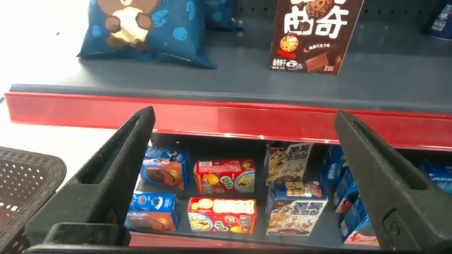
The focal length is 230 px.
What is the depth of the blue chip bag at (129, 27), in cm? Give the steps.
True span ≈ 14.2 cm
Endpoints: (88, 24), (204, 33)
Apparent span = √((204 − 88)² + (33 − 24)²) = 116 px
Depth = focal length × true span / apparent span = 230 × 14.2 / 116 = 28.2 cm
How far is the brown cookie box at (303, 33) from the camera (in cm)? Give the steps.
True span ≈ 8.8 cm
Endpoints: (274, 32), (350, 37)
Apparent span = √((350 − 274)² + (37 − 32)²) = 76 px
Depth = focal length × true span / apparent span = 230 × 8.8 / 76 = 26.6 cm
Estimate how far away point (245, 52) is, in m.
0.344
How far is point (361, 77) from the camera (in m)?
0.298
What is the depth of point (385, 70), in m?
0.313
